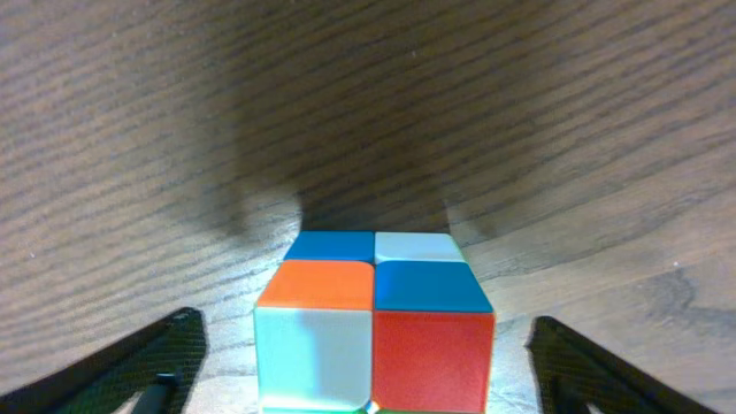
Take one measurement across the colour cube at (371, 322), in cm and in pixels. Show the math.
Real size: about 4.7 cm
Opposite edges: (255, 322), (493, 322)
Size in the image = 493 - 255 = 238 px
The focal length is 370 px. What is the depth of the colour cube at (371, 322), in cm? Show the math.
Depth = focal length * real size / size in the image = 370 * 4.7 / 238 = 7.3 cm
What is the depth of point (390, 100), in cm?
11.3
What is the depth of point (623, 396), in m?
0.06
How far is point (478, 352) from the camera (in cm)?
7.3
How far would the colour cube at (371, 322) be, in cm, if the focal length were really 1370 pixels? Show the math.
Depth = focal length * real size / size in the image = 1370 * 4.7 / 238 = 27.1 cm
